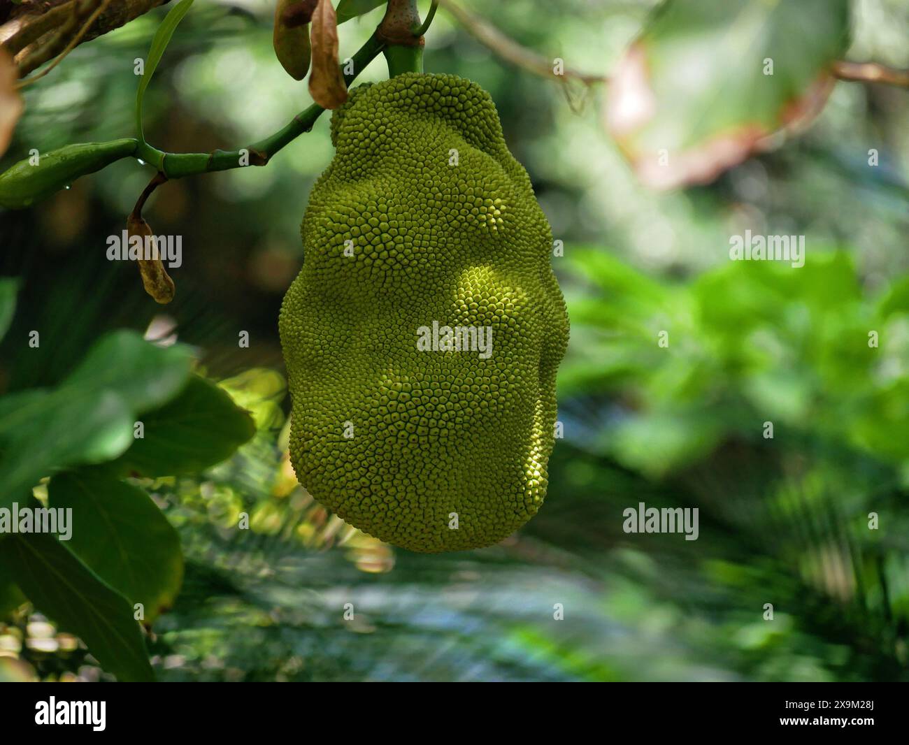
Next: the green leaf at (122, 536) or the point at (398, 417), which is closer to the camera?
point at (398, 417)
Report the depth value at the brown dried pod at (152, 263). Use cm. Number only.
114.6
What's the depth to the jackfruit at (424, 323) (cm)? Number only.
110.0
Find the depth of the point at (533, 467). Use cm. Number only.
112.1
